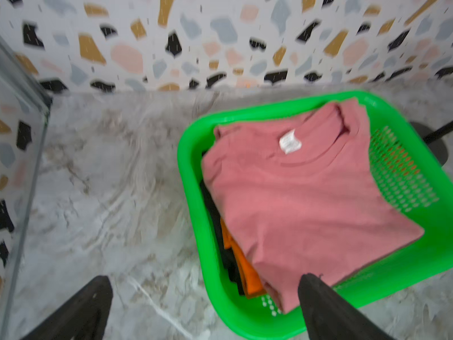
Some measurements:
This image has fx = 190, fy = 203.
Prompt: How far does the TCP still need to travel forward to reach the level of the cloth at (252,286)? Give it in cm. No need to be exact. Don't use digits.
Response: Nine centimetres.

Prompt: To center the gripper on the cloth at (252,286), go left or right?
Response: Right.

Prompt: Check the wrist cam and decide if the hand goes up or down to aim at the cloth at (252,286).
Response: Down.

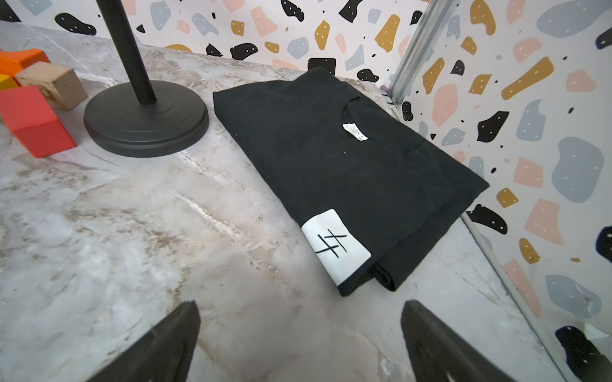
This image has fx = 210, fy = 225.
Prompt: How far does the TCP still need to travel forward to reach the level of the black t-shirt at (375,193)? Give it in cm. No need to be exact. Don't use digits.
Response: Thirteen centimetres.

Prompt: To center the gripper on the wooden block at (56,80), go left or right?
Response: Left.

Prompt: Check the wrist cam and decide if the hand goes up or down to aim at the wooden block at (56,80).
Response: Up.

